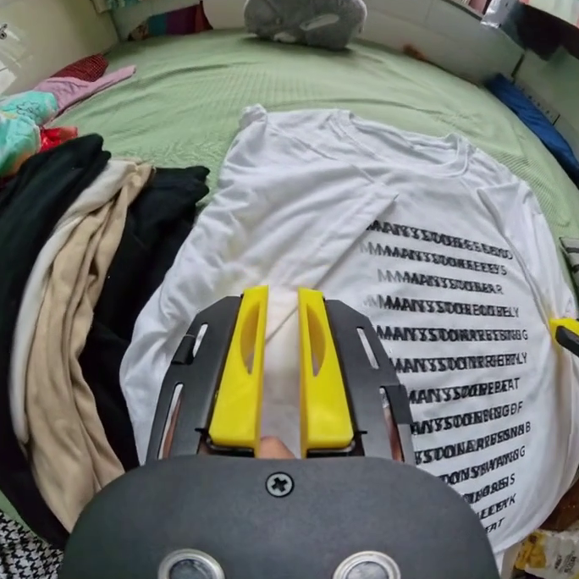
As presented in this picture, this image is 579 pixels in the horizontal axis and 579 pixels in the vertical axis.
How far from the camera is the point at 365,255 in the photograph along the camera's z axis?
225 millimetres

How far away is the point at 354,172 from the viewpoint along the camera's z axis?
0.258 m

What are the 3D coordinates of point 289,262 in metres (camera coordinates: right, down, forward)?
(0.000, -0.023, 0.204)

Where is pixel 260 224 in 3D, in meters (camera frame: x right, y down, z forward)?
(-0.026, -0.058, 0.209)

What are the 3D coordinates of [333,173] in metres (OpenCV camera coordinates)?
(0.050, -0.130, 0.249)

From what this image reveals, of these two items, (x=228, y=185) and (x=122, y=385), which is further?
(x=228, y=185)

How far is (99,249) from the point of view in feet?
0.471

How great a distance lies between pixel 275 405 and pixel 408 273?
178 millimetres

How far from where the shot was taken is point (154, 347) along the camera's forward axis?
0.450 feet

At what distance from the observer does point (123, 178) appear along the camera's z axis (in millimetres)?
167

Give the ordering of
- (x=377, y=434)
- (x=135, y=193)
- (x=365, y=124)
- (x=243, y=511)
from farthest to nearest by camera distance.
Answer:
(x=365, y=124)
(x=135, y=193)
(x=377, y=434)
(x=243, y=511)

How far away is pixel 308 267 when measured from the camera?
0.675 ft

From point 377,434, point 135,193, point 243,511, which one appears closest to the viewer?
point 243,511

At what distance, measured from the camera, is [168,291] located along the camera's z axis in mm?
152

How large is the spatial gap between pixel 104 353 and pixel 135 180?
0.153 m

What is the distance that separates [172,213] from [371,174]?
0.741ft

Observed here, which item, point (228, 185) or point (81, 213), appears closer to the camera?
point (81, 213)

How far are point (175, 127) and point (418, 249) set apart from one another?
0.390 meters

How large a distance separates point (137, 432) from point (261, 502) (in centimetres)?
12.8

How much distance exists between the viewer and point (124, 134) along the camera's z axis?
311 millimetres

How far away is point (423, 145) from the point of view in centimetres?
31.8

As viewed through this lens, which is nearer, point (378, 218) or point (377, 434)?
point (377, 434)
